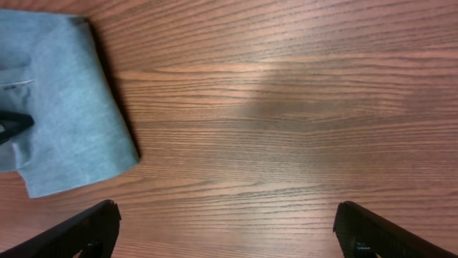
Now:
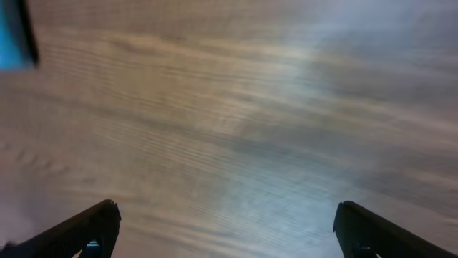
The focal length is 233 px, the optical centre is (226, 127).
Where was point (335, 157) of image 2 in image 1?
[251, 117]
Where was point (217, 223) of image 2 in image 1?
[198, 177]
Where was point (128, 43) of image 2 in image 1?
[120, 78]
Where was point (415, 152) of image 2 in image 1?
[283, 105]
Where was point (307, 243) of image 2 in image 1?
[250, 170]
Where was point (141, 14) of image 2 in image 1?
[126, 60]
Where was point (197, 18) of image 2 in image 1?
[162, 57]
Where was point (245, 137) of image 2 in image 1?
[203, 119]
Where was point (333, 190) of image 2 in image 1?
[254, 135]
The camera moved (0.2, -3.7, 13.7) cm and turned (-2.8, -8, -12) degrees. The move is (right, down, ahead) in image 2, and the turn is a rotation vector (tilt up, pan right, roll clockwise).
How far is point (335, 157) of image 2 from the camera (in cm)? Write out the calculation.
Same point in image 1: (251, 117)
Lens distortion: small
Without the rotation = (251, 117) rotated by (2.8, 8, 12) degrees = (287, 114)
Parallax in x = 287 - 335 = -48 px
Pixels from centre = 287 - 226 = 61 px
Depth = (focal length * move right - pixels from centre * move ahead) / parallax = (233 * 0.2 - 61 * 13.7) / (-48) = (46.6 - 835.7) / (-48) = -789.1 / (-48) = 16.4 cm
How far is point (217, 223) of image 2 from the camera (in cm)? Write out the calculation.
Same point in image 1: (198, 177)
Lens distortion: small
Without the rotation = (198, 177) rotated by (2.8, 8, 12) degrees = (222, 161)
Parallax in y = 161 - 223 = -62 px
Pixels from centre = 161 - 127 = 34 px
Depth = (focal length * move down - pixels from centre * move ahead) / parallax = (233 * (-3.7) - 34 * 13.7) / (-62) = (-862.1 - 465.8) / (-62) = -1327.9 / (-62) = 21.4 cm
